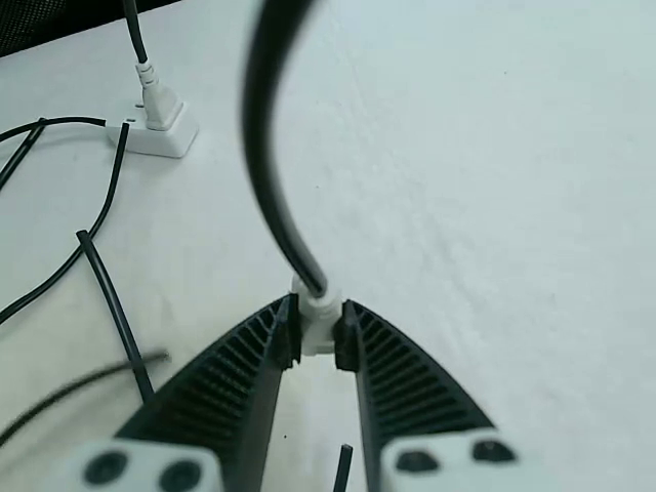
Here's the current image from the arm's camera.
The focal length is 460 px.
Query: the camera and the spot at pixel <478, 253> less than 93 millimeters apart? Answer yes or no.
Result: No
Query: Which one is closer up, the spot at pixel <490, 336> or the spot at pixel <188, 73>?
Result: The spot at pixel <490, 336> is the nearer one.
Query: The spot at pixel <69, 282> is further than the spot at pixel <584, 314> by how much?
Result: It's 43 millimeters deeper.
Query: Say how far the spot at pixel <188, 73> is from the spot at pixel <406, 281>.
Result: ~226 millimeters
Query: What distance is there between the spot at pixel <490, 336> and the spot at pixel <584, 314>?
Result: Approximately 43 millimeters.
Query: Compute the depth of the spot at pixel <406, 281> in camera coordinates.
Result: About 226 millimeters from the camera.
